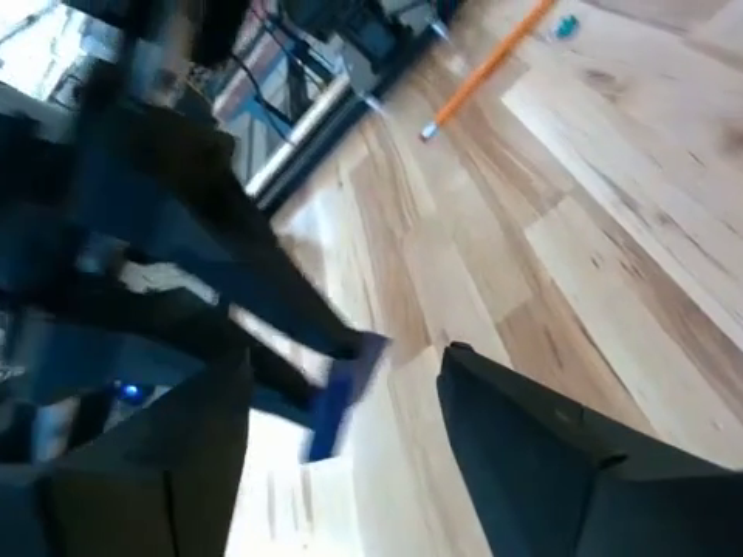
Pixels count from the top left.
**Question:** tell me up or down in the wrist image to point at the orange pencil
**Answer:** Pointing the TCP at the orange pencil means moving it in the image up.

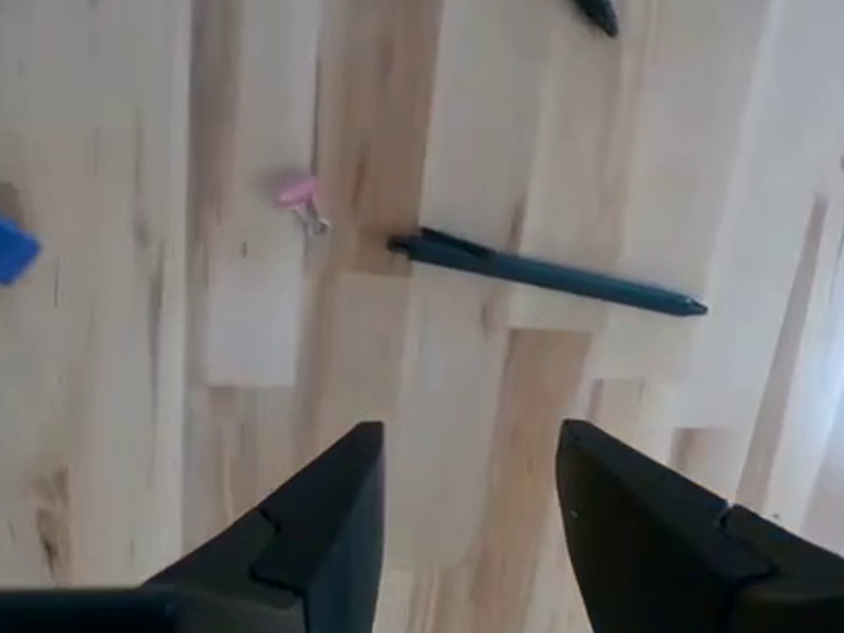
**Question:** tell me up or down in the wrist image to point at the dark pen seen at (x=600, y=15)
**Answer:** Pointing the TCP at the dark pen seen at (x=600, y=15) means moving it in the image up.

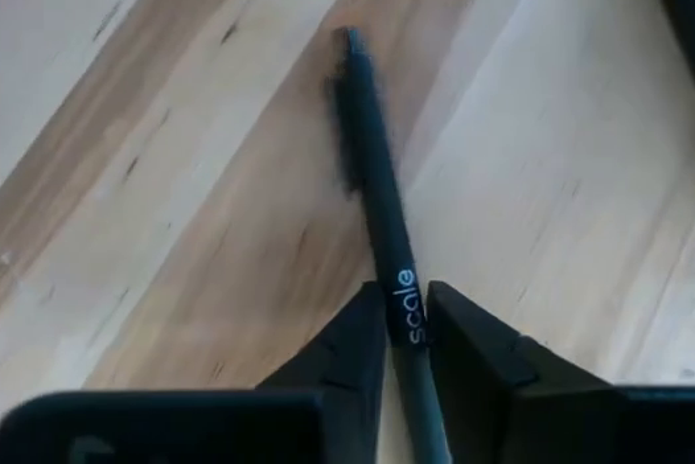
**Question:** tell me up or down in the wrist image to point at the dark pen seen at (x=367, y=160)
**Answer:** Pointing the TCP at the dark pen means moving it in the image up.

